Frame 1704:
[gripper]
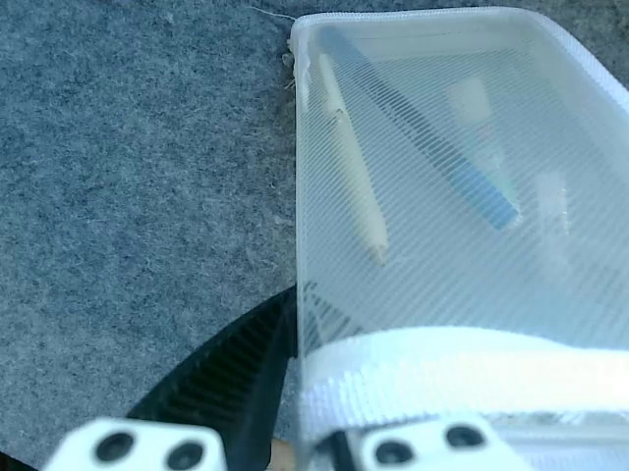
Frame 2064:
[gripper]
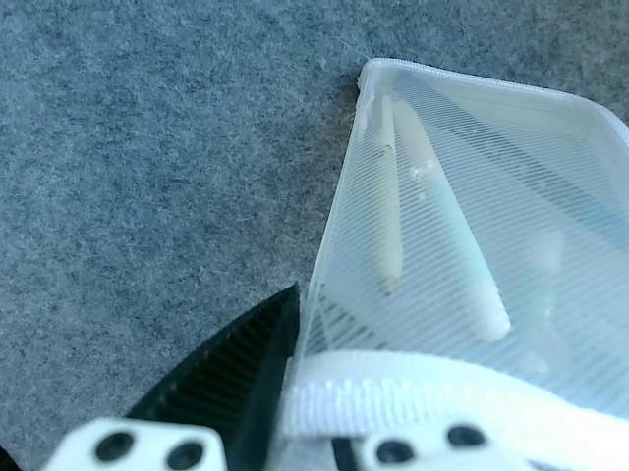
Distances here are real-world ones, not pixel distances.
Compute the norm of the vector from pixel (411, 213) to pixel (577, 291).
about 0.092 meters

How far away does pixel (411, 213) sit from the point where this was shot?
about 0.220 meters

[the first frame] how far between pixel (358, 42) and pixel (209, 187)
about 0.119 meters

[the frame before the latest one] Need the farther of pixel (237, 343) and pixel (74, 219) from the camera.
pixel (74, 219)

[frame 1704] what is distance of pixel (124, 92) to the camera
about 0.261 meters

